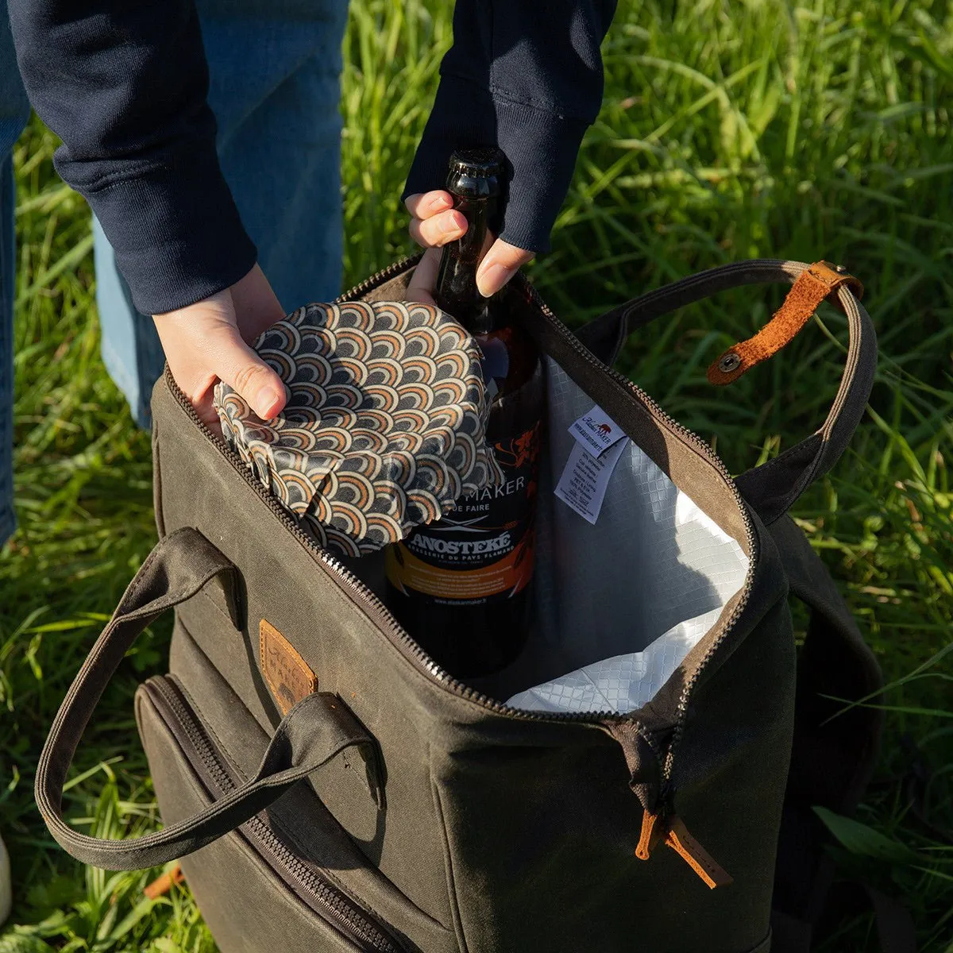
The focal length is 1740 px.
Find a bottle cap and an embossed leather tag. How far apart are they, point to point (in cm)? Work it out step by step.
Bottle cap: at (476, 172), depth ~ 85.6 cm
Embossed leather tag: at (284, 668), depth ~ 85.4 cm
Offset in the image plane ~ 26.2 cm
Depth offset = 85.6 - 85.4 = 0.2 cm
Straight-line distance = sqrt(offset in the image plane**2 + depth offset**2) = sqrt(26.2**2 + 0.2**2) = 26.2 cm
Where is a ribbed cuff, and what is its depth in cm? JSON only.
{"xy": [175, 232], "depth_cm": 85.2}
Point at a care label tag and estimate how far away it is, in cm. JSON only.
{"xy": [588, 478], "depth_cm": 92.0}
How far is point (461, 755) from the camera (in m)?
0.741
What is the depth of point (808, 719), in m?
1.017
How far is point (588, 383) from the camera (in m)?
0.901
